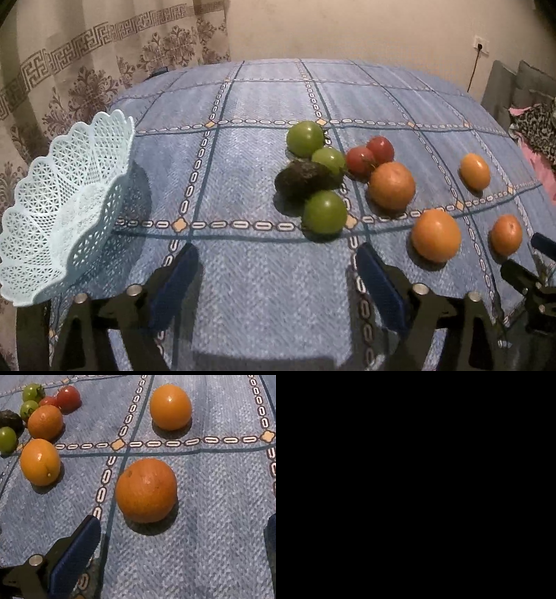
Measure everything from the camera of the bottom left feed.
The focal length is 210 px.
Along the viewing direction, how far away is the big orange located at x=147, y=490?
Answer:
0.111m
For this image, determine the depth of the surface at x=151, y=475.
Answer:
0.114m
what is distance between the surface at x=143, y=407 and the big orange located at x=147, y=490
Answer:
0.117m
